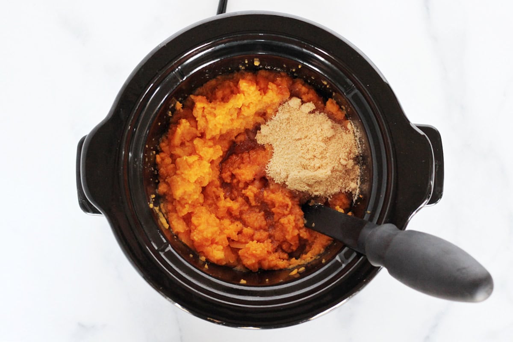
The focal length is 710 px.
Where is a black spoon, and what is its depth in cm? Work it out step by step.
Position in the image: (407, 255)
Endpoints: (302, 207), (491, 290)
Apparent size = sqrt((491 - 302)^2 + (290 - 207)^2) = 206 px
Real size ≈ 15.1 cm
Depth = focal length * real size / apparent size = 710 * 15.1 / 206 = 52.0 cm
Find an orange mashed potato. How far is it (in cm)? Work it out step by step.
Position in the image: (236, 175)
Endpoints: (220, 76), (251, 270)
Apparent size = sqrt((251 - 220)^2 + (270 - 76)^2) = 196 px
Real size ≈ 18.4 cm
Depth = focal length * real size / apparent size = 710 * 18.4 / 196 = 66.7 cm
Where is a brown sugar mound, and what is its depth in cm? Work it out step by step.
Position in the image: (311, 151)
Endpoints: (272, 119), (357, 190)
Apparent size = sqrt((357 - 272)^2 + (190 - 119)^2) = 111 px
Real size ≈ 10.4 cm
Depth = focal length * real size / apparent size = 710 * 10.4 / 111 = 66.5 cm
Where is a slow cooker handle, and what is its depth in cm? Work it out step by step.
Position in the image: (437, 162)
Endpoints: (431, 126), (437, 202)
Apparent size = sqrt((437 - 431)^2 + (202 - 126)^2) = 76 px
Real size ≈ 6.9 cm
Depth = focal length * real size / apparent size = 710 * 6.9 / 76 = 64.5 cm
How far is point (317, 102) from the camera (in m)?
0.67
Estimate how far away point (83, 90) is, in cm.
76.2
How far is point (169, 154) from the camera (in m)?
0.66
